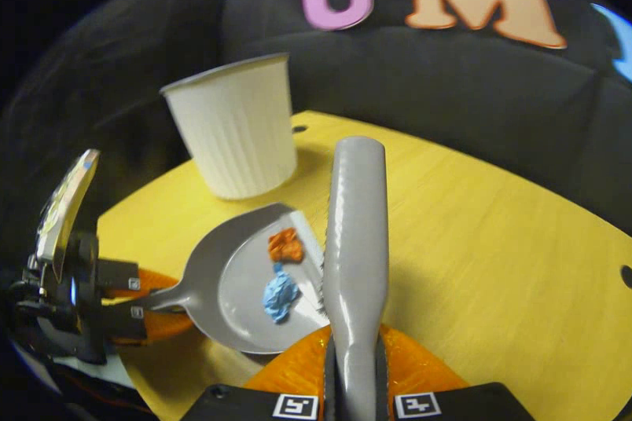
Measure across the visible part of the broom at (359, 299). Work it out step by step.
Actual span ≈ 2.8 cm
Edge pixels: (324, 299), (385, 299)
Span in the image = 385 − 324 = 61 px
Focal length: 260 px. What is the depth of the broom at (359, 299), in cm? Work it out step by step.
Distance = focal length × actual span ÷ span in the image = 260 × 2.8 ÷ 61 = 11.9 cm
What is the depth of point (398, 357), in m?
0.10
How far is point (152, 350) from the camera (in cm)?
20.4
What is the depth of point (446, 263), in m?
0.26
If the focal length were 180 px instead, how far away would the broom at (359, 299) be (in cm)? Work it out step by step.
Distance = focal length × actual span ÷ span in the image = 180 × 2.8 ÷ 61 = 8.3 cm
